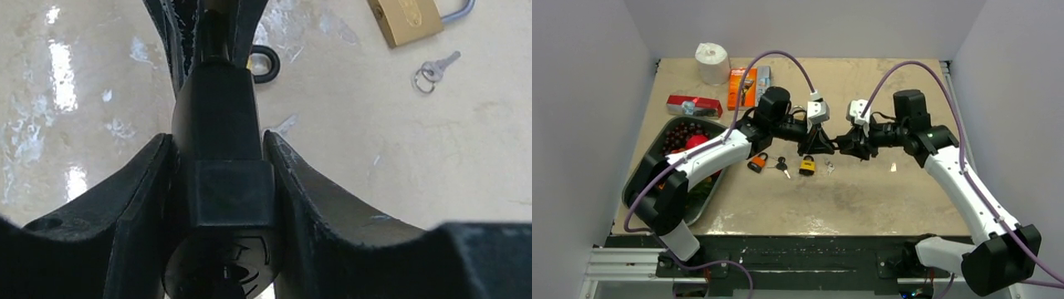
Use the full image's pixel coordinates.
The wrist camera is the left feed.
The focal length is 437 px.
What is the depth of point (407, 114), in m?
0.39
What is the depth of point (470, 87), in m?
0.40
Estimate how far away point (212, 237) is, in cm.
9.2
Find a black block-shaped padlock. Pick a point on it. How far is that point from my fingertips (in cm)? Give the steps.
Where the fingertips would meet: at (219, 141), depth ≈ 14.9 cm
Black block-shaped padlock: at (220, 198), depth ≈ 9.3 cm
Ahead = object depth - fingertip depth = 9.3 - 14.9 = -5.6 cm
Right of the fingertips ≈ 0.1 cm
Down from the fingertips ≈ 0.6 cm
Distance = √(ahead² + right² + down²) = √((-5.6)² + 0.1² + 0.6²) = 5.6 cm
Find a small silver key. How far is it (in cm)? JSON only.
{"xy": [436, 73], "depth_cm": 39.5}
